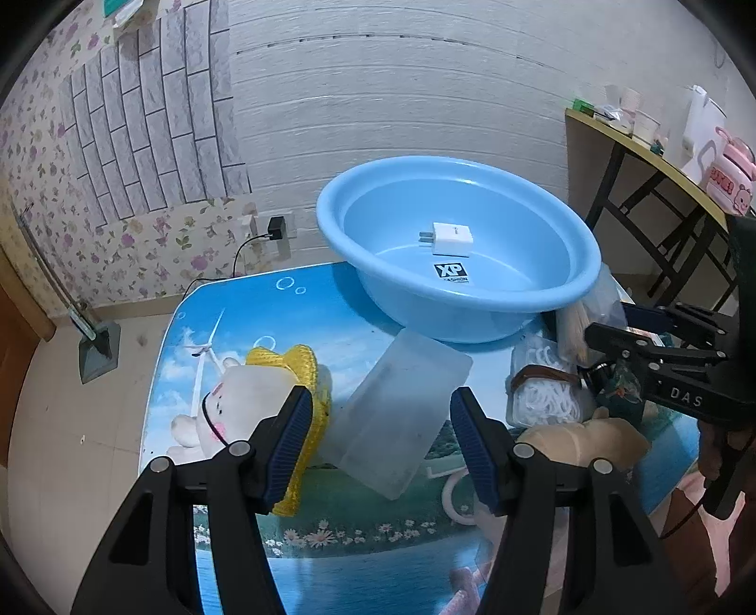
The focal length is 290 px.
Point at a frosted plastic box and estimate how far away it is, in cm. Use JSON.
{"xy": [397, 417], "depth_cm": 20.2}
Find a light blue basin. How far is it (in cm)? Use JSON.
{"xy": [330, 223], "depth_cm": 19.9}
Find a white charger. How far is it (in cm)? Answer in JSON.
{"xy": [451, 238], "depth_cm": 30.9}
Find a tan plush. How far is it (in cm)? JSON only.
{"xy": [580, 441], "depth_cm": 13.2}
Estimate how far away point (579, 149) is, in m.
0.64
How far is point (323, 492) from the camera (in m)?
0.16
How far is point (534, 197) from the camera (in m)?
0.28
